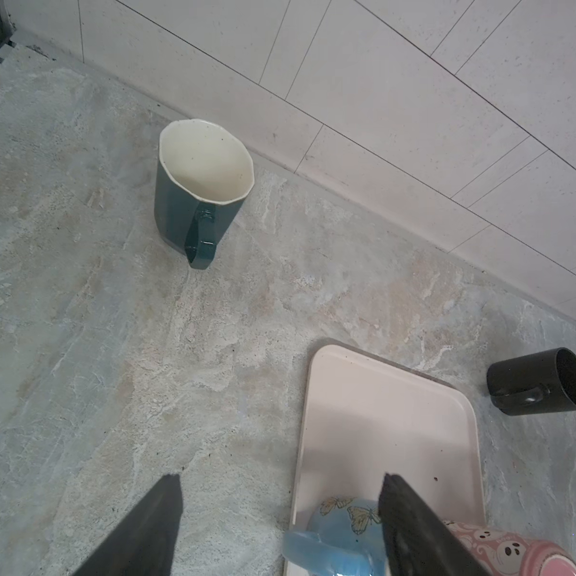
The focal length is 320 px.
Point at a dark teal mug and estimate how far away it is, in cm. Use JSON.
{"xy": [205, 173], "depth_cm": 33.6}
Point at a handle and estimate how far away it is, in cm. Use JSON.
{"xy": [202, 238], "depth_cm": 26.8}
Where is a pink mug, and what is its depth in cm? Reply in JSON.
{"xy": [509, 555], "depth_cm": 29.4}
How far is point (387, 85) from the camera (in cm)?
39.0
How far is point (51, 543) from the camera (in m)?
0.241
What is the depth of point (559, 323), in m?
0.677
